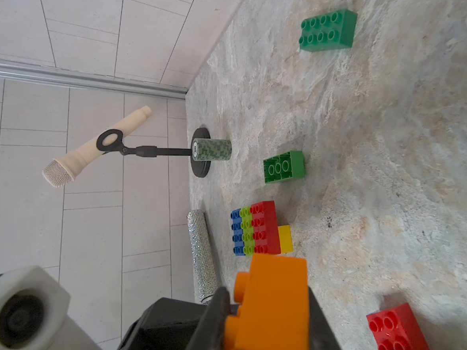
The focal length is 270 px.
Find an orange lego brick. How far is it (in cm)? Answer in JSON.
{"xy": [266, 342], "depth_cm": 7.2}
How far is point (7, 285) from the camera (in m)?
0.135
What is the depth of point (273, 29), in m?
0.426
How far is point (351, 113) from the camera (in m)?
0.286
